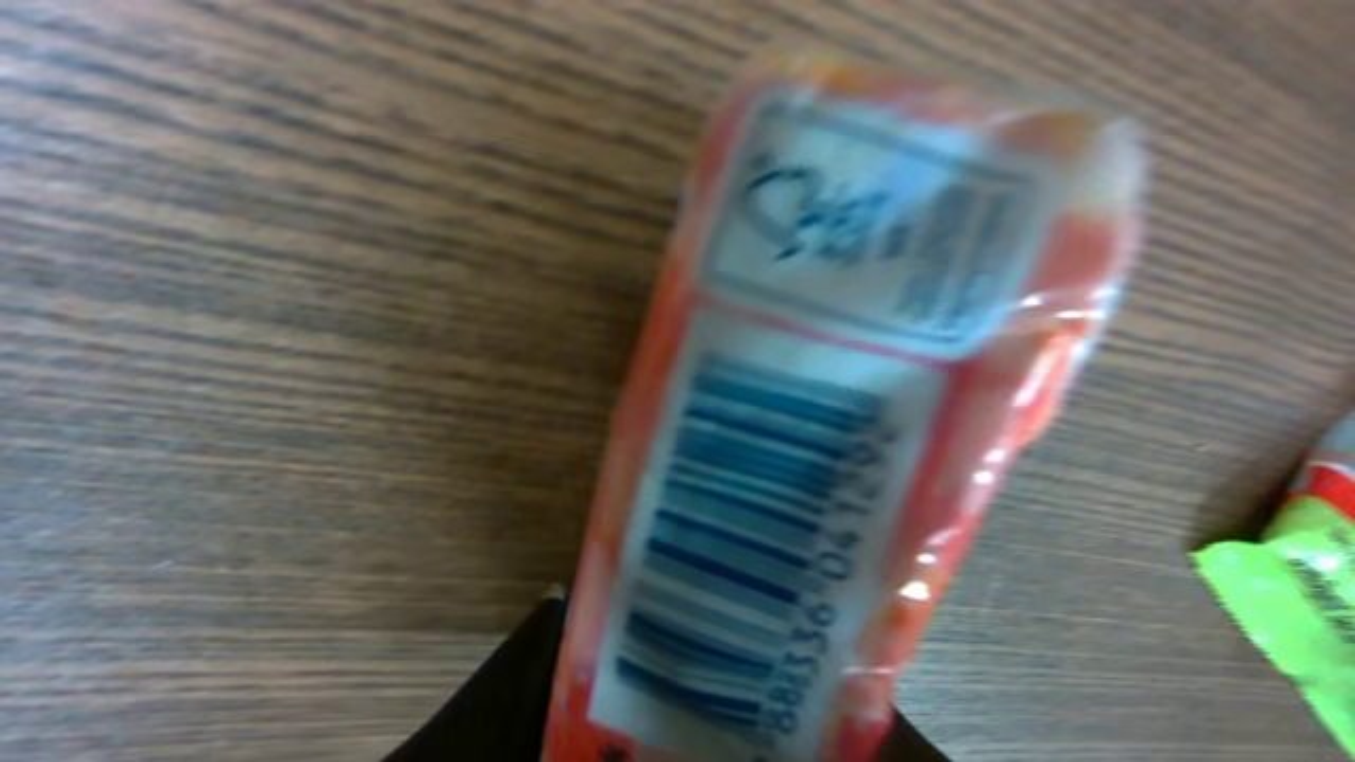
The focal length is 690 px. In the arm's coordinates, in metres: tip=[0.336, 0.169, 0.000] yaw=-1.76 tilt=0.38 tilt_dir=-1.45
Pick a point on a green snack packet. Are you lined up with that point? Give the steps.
Green snack packet: pixel (1281, 578)
Where the gripper would land: (645, 588)
Gap right in the image ~ 0.139 m
Gap up in the image ~ -0.022 m
Image right, in the arm's axes = (cos(yaw), sin(yaw)) = (cos(-1.76), sin(-1.76)) = (-0.188, -0.982)
Image up, in the arm's axes = (-sin(yaw), cos(yaw)) = (0.982, -0.188)
Move = gap right * image right + gap up * image up = 0.139 * (-0.188, -0.982) + (-0.022) * (0.982, -0.188) = (-0.048, -0.132) m
New position = tip + move = (0.336, 0.169) + (-0.048, -0.132) = (0.288, 0.037) m
Distance to move = sqrt((-0.048)**2 + (-0.132)**2) = 0.140 m
Lined up (within 0.02 m)? 0.140 >= 0.02, so no
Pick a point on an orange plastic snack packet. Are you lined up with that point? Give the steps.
Orange plastic snack packet: pixel (905, 236)
Where the gripper would land: (645, 588)
Gap right in the image ~ 0.009 m
Gap up in the image ~ 0.057 m
Image right, in the arm's axes = (cos(yaw), sin(yaw)) = (cos(-1.76), sin(-1.76)) = (-0.188, -0.982)
Image up, in the arm's axes = (-sin(yaw), cos(yaw)) = (0.982, -0.188)
Move = gap right * image right + gap up * image up = 0.009 * (-0.188, -0.982) + 0.057 * (0.982, -0.188) = (0.054, -0.020) m
New position = tip + move = (0.336, 0.169) + (0.054, -0.020) = (0.390, 0.149) m
Distance to move = sqrt(0.054**2 + (-0.020)**2) = 0.058 m
Lined up (within 0.02 m)? 0.058 >= 0.02, so no
